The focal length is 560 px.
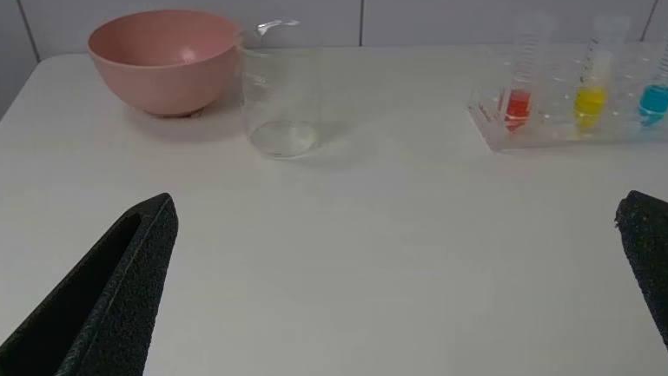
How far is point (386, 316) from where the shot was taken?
0.384m

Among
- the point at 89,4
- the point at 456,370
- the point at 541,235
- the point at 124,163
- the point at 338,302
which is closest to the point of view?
the point at 456,370

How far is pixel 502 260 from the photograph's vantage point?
0.427 metres

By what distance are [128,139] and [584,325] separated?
0.434 m

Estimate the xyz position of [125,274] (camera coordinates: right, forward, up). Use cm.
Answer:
(-3.5, 9.4, -1.5)

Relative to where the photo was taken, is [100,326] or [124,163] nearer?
[100,326]

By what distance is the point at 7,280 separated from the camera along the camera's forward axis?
408 millimetres

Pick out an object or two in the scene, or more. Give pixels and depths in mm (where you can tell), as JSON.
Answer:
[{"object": "clear tube rack", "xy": [602, 124]}, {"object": "white table", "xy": [358, 283], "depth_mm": 408}, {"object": "red-orange tube", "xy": [521, 79], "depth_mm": 533}, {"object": "beaker", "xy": [281, 96]}, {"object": "pink bowl", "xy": [164, 58]}]

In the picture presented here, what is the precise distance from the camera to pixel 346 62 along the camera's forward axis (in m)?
0.688

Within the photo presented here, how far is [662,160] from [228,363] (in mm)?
451

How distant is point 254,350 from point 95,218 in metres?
0.192

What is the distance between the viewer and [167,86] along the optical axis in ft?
1.754

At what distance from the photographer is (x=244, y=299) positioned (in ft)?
1.295

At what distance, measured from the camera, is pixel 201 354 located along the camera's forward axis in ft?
1.175

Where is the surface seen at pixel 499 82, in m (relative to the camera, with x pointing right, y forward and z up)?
(0.192, 0.651, 0.121)

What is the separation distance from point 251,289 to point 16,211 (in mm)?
220

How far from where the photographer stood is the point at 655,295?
0.102 meters
